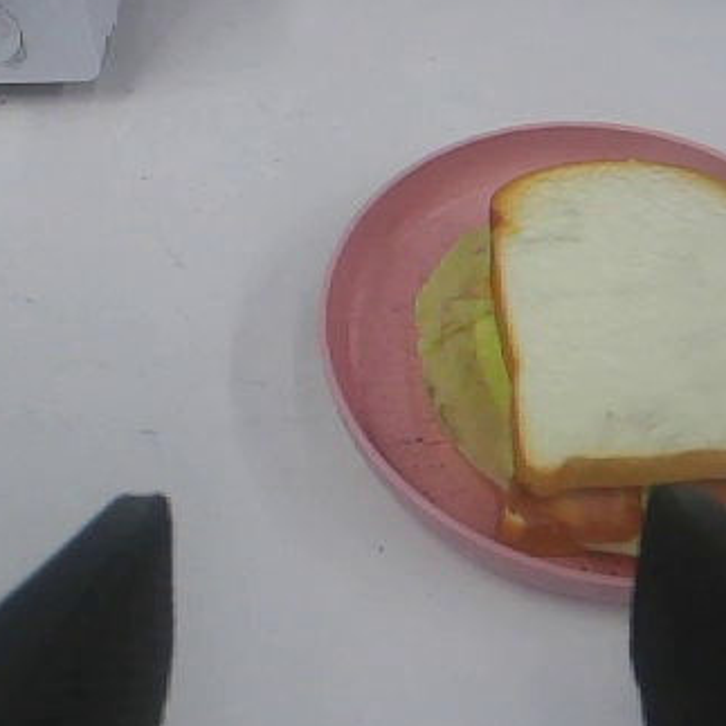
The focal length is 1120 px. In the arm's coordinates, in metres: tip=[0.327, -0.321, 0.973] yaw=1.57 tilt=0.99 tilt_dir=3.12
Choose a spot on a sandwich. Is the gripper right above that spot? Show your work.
Sandwich: pixel (652, 327)
Spot straight below the gripper: below the image
Gap right in the image ~ 0.096 m
Gap up in the image ~ 0.161 m
Image right, in the arm's axes = (cos(yaw), sin(yaw)) = (cos(1.57), sin(1.57)) = (0.001, 1.000)
Image up, in the arm's axes = (-sin(yaw), cos(yaw)) = (-1.000, 0.001)
Move = gap right * image right + gap up * image up = 0.096 * (0.001, 1.000) + 0.161 * (-1.000, 0.001) = (-0.161, 0.096) m
Target = tip + move = (0.327, -0.321) + (-0.161, 0.096) = (0.166, -0.225) m
Length of the move = sqrt((-0.161)**2 + 0.096**2) = 0.187 m
Lined up (within 0.02 m)? 0.187 >= 0.02, so no
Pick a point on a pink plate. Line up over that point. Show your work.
Pink plate: pixel (385, 266)
Spot straight below the gripper: below the image
Gap right in the image ~ 0.008 m
Gap up in the image ~ 0.219 m
Image right, in the arm's axes = (cos(yaw), sin(yaw)) = (cos(1.57), sin(1.57)) = (0.001, 1.000)
Image up, in the arm's axes = (-sin(yaw), cos(yaw)) = (-1.000, 0.001)
Move = gap right * image right + gap up * image up = 0.008 * (0.001, 1.000) + 0.219 * (-1.000, 0.001) = (-0.219, 0.008) m
Target = tip + move = (0.327, -0.321) + (-0.219, 0.008) = (0.108, -0.313) m
Length of the move = sqrt((-0.219)**2 + 0.008**2) = 0.219 m
Already lined up (within 0.02 m)? 0.219 >= 0.02, so no
